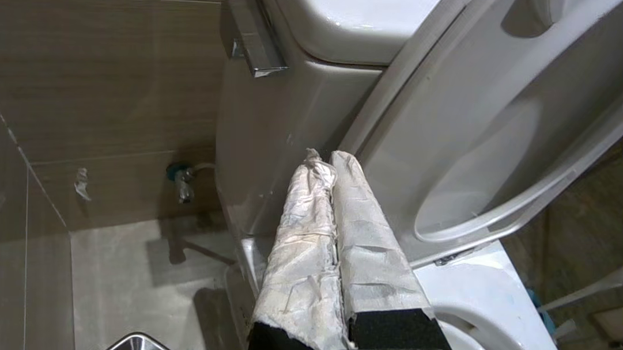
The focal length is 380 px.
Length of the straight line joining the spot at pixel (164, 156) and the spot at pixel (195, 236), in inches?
10.9in
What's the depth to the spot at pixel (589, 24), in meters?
0.226m
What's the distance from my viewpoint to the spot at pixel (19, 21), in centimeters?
40.6cm
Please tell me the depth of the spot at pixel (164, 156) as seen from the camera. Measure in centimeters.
72.5cm
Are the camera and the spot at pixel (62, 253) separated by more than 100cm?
no
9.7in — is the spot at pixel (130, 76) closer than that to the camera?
no
